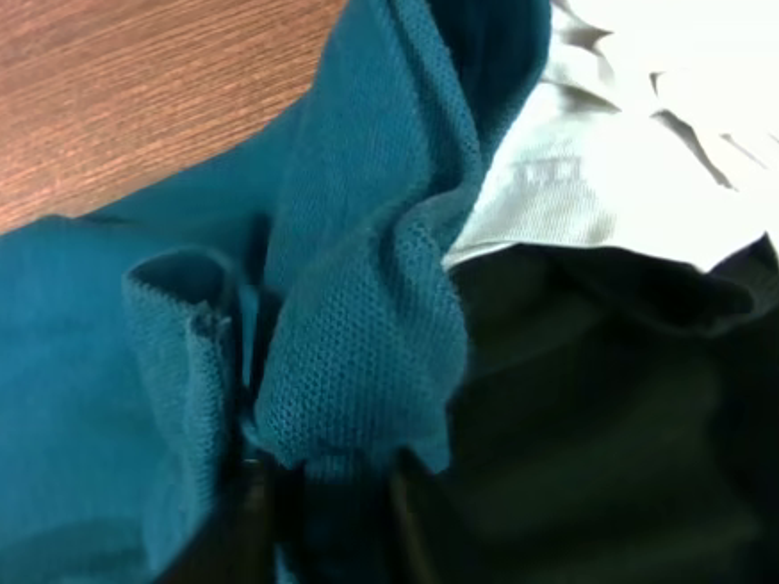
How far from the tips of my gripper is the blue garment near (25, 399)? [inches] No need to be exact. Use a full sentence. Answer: The separation between the fingertips and the blue garment near (25, 399) measures 6 in.
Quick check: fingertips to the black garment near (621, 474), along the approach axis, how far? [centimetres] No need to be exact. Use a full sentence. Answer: The along-axis distance from the fingertips to the black garment near (621, 474) works out to 4 cm.
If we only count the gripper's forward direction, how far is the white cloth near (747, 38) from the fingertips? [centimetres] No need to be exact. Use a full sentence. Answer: For the fingertips to be even with the white cloth near (747, 38), the arm must advance 8 cm.
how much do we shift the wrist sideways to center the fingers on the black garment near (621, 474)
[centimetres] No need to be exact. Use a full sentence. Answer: The arm's lateral step to align the jaws with the black garment near (621, 474) is 7 cm right.
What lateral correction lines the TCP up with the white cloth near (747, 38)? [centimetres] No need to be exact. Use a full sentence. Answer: The TCP must translate sideways to align with the white cloth near (747, 38), by 10 cm right.
